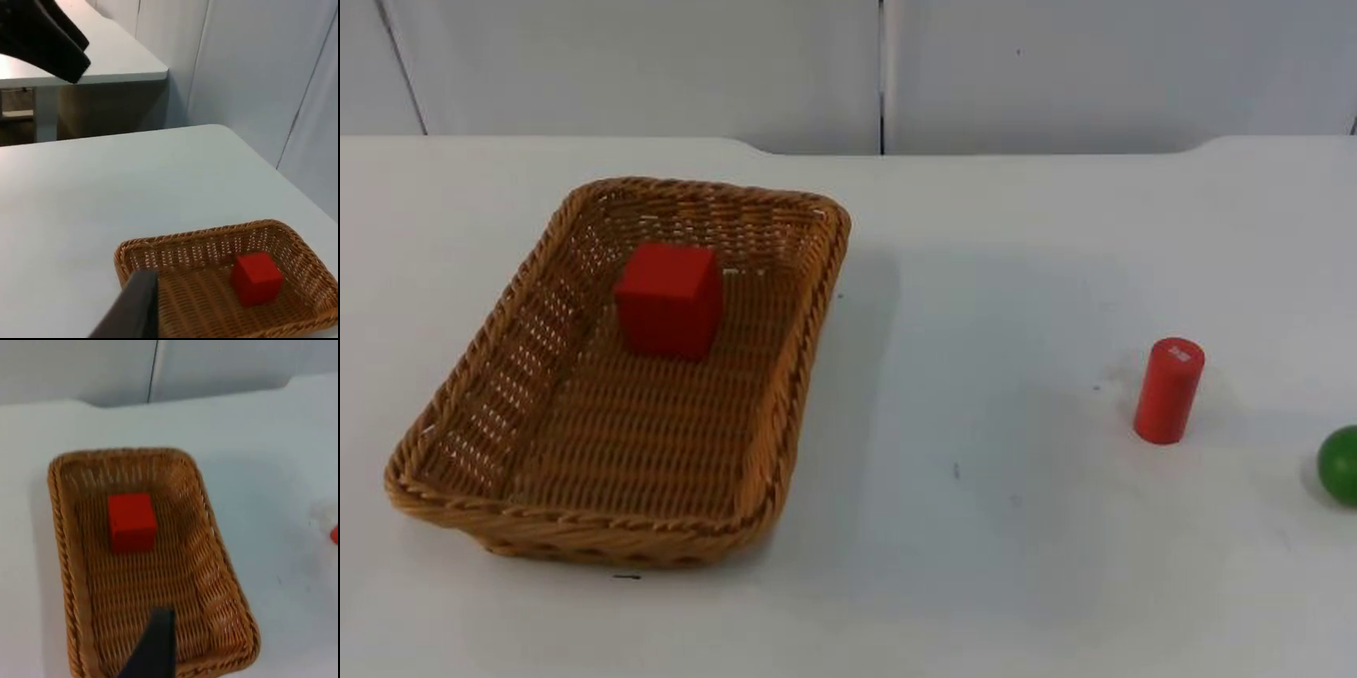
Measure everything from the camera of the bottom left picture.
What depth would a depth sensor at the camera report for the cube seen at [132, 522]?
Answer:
~49.3 cm
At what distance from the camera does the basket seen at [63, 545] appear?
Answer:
~46.3 cm
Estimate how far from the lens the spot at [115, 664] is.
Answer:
~44.8 cm
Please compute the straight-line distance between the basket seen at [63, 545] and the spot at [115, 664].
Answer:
~13.7 cm
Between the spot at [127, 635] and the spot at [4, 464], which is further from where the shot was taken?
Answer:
the spot at [4, 464]
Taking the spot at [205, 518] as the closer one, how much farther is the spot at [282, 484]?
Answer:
~13.9 cm
